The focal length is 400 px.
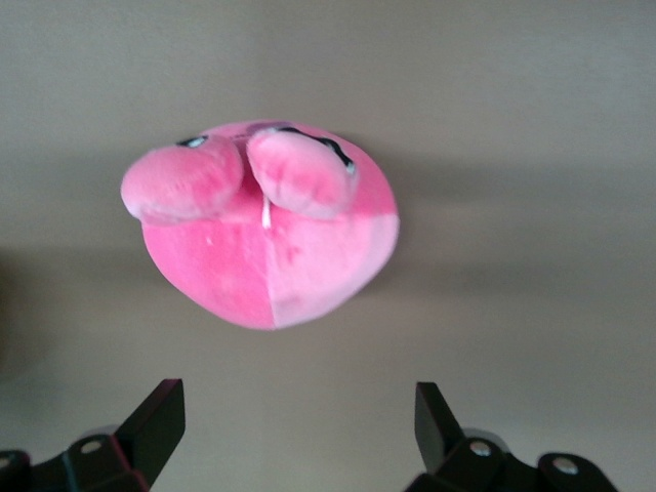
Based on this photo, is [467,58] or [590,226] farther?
[590,226]

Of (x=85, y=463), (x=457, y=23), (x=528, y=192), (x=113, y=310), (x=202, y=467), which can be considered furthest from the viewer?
(x=202, y=467)

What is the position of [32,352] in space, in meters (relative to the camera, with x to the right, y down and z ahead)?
(-0.324, 0.114, 0.427)

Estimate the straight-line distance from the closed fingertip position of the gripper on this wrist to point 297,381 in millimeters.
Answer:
287

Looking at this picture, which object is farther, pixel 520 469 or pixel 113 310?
pixel 113 310

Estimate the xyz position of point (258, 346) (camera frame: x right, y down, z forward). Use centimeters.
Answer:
(-7.6, 10.6, 42.1)

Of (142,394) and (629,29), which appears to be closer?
(629,29)

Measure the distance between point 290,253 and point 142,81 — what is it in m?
0.222

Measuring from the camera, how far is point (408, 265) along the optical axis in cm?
38.8

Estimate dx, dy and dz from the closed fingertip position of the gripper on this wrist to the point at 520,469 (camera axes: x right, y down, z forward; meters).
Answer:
(0.061, -0.001, -0.061)

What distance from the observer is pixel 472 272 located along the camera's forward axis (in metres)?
0.389

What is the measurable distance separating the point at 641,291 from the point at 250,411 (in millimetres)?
432

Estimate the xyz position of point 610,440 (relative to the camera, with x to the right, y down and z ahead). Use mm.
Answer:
(328, 226, 461)

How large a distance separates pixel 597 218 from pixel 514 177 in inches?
3.64

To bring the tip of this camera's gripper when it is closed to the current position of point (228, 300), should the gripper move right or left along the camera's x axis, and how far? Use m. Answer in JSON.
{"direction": "left", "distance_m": 0.056}

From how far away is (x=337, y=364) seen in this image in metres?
0.428

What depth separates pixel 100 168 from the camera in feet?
1.173

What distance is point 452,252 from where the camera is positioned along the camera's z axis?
0.383m

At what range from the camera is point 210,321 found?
0.411 m

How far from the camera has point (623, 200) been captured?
0.363 meters

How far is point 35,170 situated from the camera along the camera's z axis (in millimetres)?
358

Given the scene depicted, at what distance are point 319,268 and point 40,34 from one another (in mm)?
305

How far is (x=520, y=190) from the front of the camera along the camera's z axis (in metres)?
0.361

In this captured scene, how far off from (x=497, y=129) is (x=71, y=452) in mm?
357

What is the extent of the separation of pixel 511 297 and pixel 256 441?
33.1cm

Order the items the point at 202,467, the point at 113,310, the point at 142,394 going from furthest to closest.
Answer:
the point at 202,467, the point at 142,394, the point at 113,310

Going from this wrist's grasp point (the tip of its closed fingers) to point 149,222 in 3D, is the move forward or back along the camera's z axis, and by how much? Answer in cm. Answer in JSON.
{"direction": "forward", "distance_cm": 2.5}
